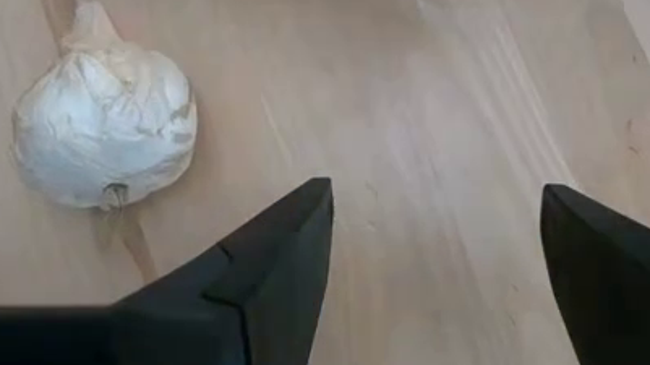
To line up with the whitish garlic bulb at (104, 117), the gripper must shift left.
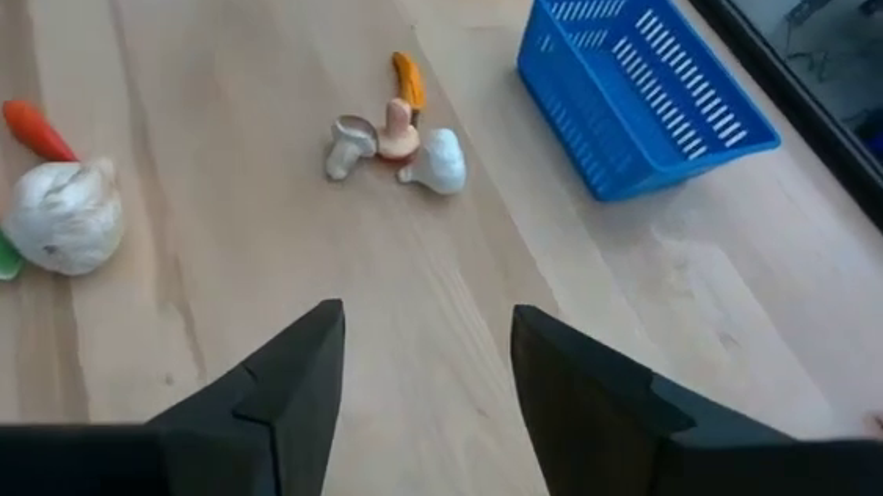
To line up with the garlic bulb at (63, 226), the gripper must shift left.
